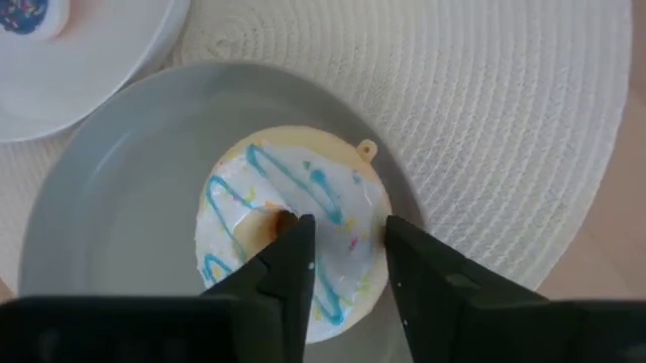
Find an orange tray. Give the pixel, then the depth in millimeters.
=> I'd need a view that shows the orange tray, and this one doesn't.
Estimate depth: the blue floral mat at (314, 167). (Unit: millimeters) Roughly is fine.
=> There isn't a blue floral mat in this view.
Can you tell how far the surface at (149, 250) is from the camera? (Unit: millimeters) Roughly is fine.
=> 167 millimetres
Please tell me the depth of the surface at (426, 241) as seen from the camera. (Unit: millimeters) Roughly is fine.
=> 83 millimetres
